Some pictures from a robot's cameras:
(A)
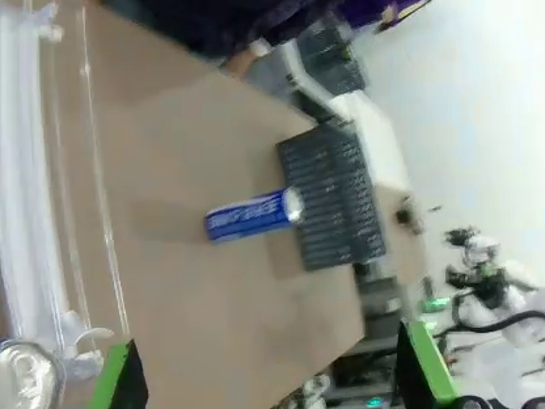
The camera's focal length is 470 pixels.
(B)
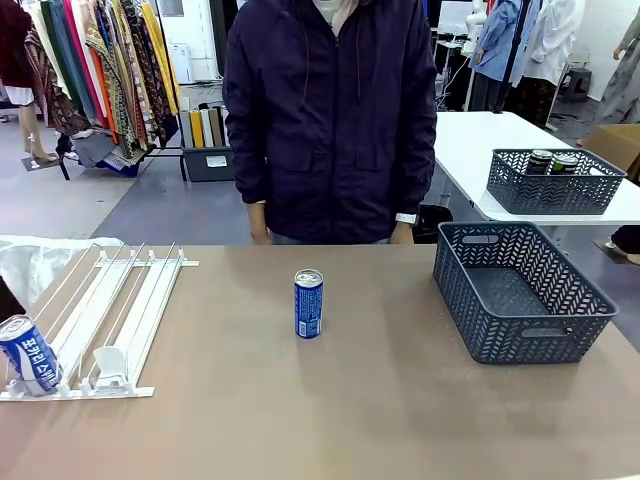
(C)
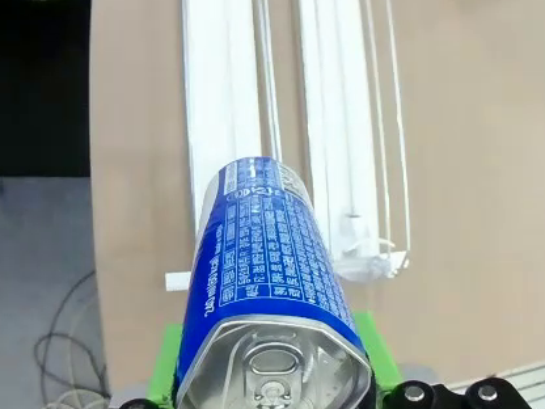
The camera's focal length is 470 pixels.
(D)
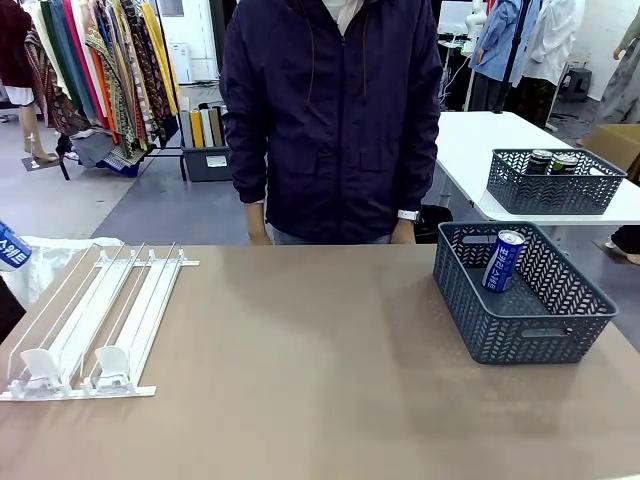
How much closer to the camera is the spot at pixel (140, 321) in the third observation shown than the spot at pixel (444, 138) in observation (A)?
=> 4.02m
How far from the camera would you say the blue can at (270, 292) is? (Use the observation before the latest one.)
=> 0.12m
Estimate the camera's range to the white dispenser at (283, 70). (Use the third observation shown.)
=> 0.46m
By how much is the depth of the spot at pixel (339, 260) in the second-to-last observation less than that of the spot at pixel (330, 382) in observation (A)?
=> 2.54m
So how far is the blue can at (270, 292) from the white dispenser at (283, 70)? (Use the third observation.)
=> 0.38m
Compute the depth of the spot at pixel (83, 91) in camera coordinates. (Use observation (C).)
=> 0.91m
